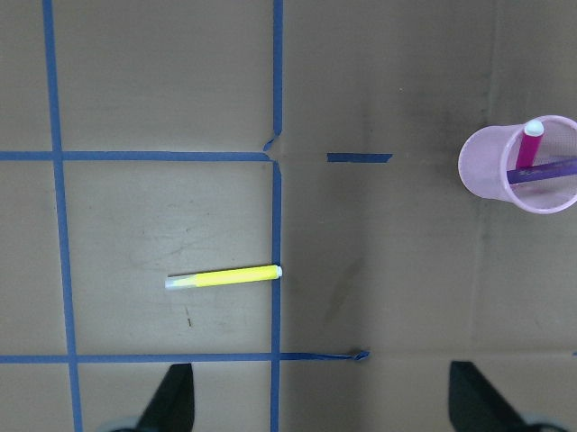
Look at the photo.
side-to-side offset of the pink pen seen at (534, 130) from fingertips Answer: Right 7.7 in
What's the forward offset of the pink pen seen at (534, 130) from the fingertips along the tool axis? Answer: About 8.2 in
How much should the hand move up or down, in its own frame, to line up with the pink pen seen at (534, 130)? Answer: Up 4.4 in
